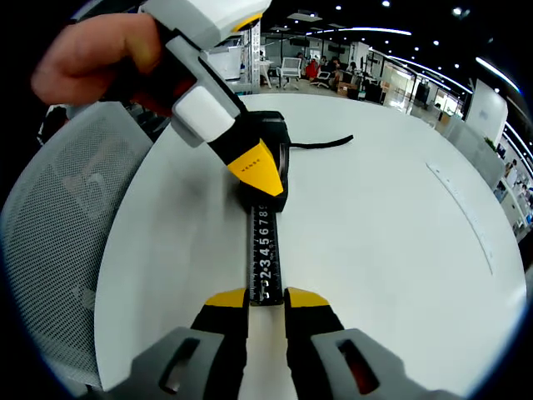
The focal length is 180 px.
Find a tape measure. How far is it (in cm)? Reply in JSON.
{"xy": [265, 271], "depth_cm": 12.4}
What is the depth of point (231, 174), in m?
0.221
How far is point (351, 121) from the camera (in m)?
0.378
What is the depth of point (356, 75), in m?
3.197
